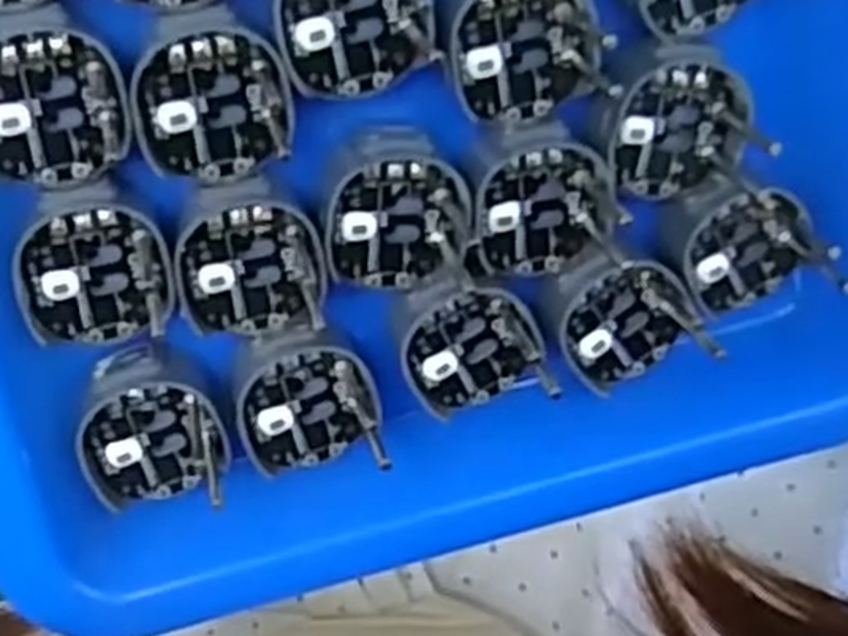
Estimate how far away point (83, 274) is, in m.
0.189
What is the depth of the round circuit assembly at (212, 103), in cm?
18.7
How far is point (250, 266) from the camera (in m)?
0.195
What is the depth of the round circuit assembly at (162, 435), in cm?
20.5
